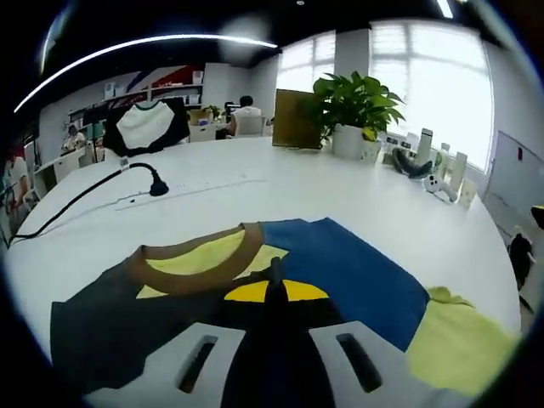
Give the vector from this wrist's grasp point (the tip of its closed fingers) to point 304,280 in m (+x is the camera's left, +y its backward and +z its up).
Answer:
(-0.024, -0.009, -0.013)

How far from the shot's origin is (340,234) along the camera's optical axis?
7.48 inches

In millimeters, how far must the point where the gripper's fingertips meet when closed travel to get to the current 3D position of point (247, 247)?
46

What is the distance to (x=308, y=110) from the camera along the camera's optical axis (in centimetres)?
66.7

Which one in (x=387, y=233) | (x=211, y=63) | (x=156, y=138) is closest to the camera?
(x=387, y=233)

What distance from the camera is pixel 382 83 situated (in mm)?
1641

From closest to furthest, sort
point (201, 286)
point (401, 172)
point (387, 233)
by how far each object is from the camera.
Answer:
point (201, 286) → point (387, 233) → point (401, 172)

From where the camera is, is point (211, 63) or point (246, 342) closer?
point (246, 342)

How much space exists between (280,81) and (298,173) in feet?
12.913

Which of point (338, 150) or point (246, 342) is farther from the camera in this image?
point (338, 150)

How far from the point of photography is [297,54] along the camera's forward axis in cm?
271.3

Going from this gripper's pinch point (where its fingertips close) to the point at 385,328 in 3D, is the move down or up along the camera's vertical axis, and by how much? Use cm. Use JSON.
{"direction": "down", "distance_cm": 4.0}

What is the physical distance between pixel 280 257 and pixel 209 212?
0.400 ft

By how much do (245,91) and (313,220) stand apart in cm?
535.3

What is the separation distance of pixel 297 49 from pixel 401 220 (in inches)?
157.55

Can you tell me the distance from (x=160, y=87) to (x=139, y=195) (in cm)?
485.5

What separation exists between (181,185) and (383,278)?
336mm

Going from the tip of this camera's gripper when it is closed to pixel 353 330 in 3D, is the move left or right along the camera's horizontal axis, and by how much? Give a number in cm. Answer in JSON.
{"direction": "right", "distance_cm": 3.2}

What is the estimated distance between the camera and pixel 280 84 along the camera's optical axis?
335.6cm

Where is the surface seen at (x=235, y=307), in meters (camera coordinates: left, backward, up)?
(0.021, -0.073, -0.050)

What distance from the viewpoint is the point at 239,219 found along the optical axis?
0.216 meters

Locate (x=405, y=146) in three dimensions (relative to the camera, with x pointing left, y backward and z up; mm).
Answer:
(-563, -619, 245)

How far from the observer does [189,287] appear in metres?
0.114

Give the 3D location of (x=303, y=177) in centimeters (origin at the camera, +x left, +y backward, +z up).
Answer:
(-5.5, -37.9, 5.3)

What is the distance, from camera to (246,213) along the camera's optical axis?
0.230 metres

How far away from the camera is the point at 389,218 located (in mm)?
240

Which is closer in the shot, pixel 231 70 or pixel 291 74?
pixel 291 74
